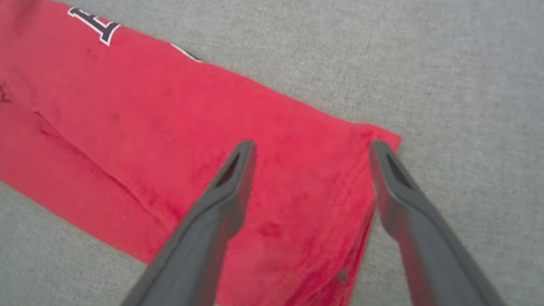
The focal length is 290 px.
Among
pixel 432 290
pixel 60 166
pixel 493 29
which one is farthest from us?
pixel 60 166

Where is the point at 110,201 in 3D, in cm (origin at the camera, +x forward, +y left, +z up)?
(20.4, 10.4, -3.1)

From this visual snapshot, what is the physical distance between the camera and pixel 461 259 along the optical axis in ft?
0.20

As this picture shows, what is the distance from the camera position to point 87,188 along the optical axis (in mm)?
210

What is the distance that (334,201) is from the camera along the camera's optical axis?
0.545ft

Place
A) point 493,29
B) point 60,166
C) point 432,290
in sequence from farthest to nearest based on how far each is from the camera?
point 60,166
point 493,29
point 432,290

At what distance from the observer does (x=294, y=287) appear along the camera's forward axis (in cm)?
15.8

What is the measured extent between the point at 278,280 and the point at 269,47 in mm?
155

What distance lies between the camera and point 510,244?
0.14 meters

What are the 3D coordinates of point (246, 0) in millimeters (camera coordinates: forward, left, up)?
(234, 21, 126)

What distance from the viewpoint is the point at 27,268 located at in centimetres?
22.2

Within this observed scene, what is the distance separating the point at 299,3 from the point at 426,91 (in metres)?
0.12

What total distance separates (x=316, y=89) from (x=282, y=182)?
2.62 inches

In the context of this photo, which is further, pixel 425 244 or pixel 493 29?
pixel 493 29

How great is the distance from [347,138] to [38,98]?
0.778 feet

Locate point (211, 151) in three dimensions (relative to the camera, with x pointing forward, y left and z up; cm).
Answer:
(19.3, 3.8, 0.1)

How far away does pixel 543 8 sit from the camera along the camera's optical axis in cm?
17.5

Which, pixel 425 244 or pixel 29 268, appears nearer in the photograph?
pixel 425 244

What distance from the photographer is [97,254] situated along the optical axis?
0.20m

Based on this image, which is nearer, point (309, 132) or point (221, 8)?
point (309, 132)

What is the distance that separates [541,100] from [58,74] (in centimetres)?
34.9

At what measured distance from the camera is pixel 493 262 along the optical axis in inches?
5.50

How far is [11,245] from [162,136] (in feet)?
0.46
